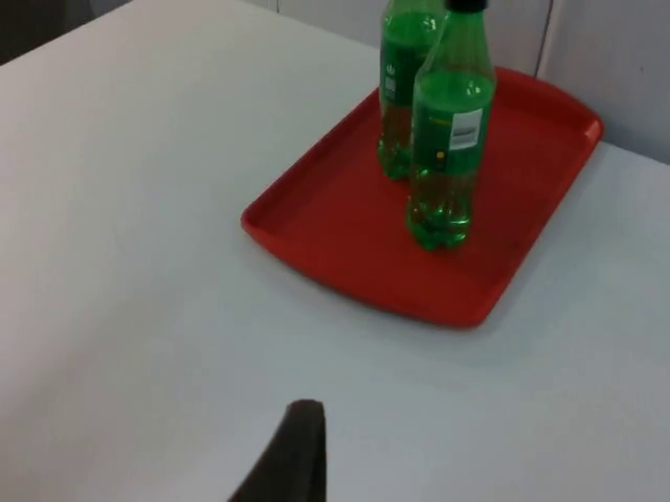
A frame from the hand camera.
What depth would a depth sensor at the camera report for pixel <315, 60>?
Somewhere near 84.1 centimetres.
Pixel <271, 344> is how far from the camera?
Depth: 53.2 centimetres.
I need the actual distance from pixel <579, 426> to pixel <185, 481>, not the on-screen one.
I get 28.7 centimetres.
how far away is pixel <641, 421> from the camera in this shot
Close to 47.2 centimetres.
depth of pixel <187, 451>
That's 47.0 centimetres.
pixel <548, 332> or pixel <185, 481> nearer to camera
Pixel <185, 481> is in front.
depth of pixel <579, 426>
About 47.1 centimetres.
